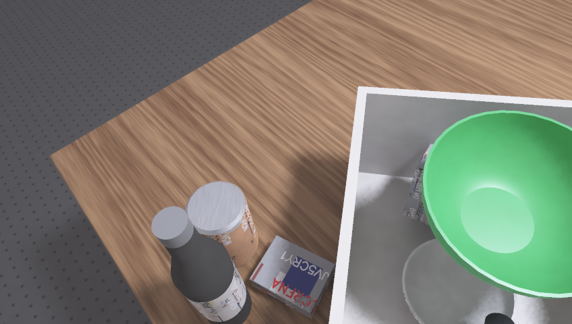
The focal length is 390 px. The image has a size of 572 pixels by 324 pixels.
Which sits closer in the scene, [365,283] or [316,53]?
[365,283]

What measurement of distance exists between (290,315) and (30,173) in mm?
1524

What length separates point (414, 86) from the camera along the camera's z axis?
705mm

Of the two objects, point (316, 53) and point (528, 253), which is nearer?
point (528, 253)

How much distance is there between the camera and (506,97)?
0.446 m

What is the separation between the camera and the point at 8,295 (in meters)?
1.295

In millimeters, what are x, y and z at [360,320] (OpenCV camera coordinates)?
(91, 192, 478)

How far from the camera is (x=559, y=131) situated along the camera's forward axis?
0.395 metres

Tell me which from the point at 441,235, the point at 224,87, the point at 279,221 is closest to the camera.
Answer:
the point at 441,235

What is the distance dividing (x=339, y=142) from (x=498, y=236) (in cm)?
29.3

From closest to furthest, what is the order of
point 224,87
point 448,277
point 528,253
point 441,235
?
point 441,235 → point 528,253 → point 448,277 → point 224,87

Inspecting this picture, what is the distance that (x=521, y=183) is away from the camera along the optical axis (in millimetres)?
430

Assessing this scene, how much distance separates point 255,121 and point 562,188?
45.3 centimetres

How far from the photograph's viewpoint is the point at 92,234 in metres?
1.402

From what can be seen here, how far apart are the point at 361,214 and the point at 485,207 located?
0.176m

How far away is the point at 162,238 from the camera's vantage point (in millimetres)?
311

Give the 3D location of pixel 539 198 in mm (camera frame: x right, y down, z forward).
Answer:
(271, 39, 421)

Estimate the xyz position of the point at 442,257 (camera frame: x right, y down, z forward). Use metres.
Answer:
(0.200, 0.122, 0.503)

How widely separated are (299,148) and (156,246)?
0.874 ft

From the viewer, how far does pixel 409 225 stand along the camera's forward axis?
0.545 metres

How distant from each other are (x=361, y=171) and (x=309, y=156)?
89 mm

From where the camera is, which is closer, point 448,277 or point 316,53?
point 448,277

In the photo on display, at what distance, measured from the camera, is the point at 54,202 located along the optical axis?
4.914ft
